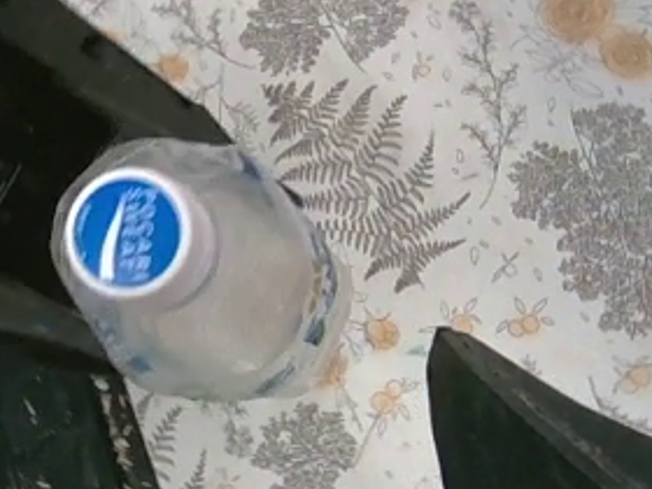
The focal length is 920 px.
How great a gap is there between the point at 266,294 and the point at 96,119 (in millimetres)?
125

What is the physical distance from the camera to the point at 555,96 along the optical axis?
546 millimetres

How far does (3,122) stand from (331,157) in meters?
0.288

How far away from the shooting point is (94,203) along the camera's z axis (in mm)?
200

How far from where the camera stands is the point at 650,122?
533 mm

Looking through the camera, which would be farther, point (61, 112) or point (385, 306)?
point (385, 306)

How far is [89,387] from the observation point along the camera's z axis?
22.05 inches

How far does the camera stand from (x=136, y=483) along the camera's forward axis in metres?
0.548

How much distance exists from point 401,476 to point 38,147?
0.295m

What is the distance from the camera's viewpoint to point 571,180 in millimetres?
533

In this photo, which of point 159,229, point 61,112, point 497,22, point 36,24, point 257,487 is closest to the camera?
point 159,229

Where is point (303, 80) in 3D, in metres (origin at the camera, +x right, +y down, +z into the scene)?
(-0.015, -0.103, 0.575)

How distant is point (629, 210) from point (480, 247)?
82 mm

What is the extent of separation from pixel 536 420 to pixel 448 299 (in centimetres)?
42.6

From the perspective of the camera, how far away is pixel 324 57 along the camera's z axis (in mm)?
576

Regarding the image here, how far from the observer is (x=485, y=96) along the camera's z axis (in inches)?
21.76

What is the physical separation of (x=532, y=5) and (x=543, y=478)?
501mm

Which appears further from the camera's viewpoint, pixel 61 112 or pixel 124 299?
pixel 61 112

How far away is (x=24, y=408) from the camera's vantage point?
56.0cm

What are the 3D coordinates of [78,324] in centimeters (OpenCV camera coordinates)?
(-7.7, 2.5, 27.6)

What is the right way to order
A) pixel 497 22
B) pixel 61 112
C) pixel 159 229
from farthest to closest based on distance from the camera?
pixel 497 22 > pixel 61 112 > pixel 159 229

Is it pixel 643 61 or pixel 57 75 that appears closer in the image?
pixel 57 75

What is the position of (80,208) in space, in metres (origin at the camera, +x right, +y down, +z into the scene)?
(-0.055, -0.008, 0.200)
